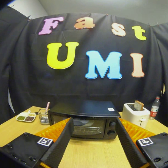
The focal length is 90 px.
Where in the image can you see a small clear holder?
(43, 116)

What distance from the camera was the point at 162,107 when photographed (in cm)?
65.3

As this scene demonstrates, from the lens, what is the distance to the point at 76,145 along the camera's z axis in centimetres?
33.0

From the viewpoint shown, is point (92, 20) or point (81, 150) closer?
point (81, 150)

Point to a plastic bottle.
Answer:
[154,108]

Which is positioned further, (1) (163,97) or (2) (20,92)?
(2) (20,92)

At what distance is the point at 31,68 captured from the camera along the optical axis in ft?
2.755

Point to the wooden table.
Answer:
[89,155]

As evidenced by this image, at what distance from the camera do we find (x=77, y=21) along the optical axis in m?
0.857

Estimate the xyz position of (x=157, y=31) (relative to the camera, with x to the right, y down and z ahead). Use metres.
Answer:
(0.950, -0.845, 0.688)

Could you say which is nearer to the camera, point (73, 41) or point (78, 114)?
point (78, 114)

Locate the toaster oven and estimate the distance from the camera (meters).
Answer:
[86, 119], 0.341 meters

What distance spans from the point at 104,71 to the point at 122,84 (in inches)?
9.33

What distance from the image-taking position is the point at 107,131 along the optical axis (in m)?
0.340

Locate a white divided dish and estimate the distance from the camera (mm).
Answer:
(26,117), 555 mm

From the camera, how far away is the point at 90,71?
33.14 inches

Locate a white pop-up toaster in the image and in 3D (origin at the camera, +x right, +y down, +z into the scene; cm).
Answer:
(135,115), at (28.1, 20.4, 41.3)

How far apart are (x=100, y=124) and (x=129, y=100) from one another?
25.66 inches

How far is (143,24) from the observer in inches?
31.66

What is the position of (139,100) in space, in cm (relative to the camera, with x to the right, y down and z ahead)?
(61.7, 21.2, 85.0)

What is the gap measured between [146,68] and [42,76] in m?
1.138

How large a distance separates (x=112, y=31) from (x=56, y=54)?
0.693m

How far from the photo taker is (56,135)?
90 mm
